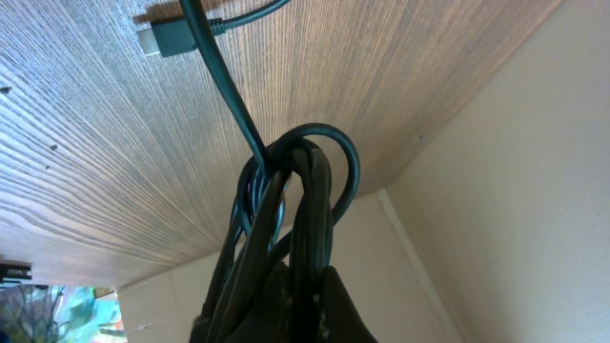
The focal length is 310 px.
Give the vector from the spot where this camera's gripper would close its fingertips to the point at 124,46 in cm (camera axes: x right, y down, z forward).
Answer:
(-11.3, -11.3, 9.7)

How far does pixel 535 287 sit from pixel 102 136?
689 mm

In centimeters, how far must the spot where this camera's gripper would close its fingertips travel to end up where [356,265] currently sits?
79.6

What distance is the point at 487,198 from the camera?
22.67 inches

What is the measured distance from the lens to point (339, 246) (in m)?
0.863

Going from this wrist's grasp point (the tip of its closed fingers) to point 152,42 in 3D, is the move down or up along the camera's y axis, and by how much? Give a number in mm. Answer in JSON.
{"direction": "up", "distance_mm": 117}

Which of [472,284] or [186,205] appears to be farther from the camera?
[472,284]

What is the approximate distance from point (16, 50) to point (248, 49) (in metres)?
0.136

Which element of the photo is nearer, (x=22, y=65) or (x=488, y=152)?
(x=22, y=65)

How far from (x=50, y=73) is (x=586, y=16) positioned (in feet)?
1.667

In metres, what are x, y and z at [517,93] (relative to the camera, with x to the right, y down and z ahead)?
(0.311, -0.116, 0.450)

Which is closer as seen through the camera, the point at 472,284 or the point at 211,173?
the point at 211,173

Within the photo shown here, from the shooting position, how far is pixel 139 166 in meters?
0.319

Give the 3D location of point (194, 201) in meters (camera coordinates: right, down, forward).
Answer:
(-0.165, 0.043, 0.459)

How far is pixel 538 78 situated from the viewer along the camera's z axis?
413 mm

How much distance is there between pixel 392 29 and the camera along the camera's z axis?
280mm

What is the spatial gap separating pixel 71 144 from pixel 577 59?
540 millimetres

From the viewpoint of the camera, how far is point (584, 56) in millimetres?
356

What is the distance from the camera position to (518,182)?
0.501 m

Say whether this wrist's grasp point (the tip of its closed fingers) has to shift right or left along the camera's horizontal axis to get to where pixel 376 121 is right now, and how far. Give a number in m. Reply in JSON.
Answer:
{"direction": "right", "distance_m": 0.106}

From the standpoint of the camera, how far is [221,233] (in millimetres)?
677

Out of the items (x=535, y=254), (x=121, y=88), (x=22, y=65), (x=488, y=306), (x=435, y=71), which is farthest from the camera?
(x=488, y=306)

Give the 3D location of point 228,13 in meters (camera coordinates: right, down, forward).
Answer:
(-0.051, -0.104, 0.201)

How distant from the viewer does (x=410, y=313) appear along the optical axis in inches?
31.90

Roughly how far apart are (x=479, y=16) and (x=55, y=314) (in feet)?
8.726

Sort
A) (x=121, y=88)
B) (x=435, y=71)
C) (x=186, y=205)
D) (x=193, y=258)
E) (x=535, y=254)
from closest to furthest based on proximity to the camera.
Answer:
(x=121, y=88) → (x=435, y=71) → (x=186, y=205) → (x=535, y=254) → (x=193, y=258)

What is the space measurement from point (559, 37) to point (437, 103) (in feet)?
0.534
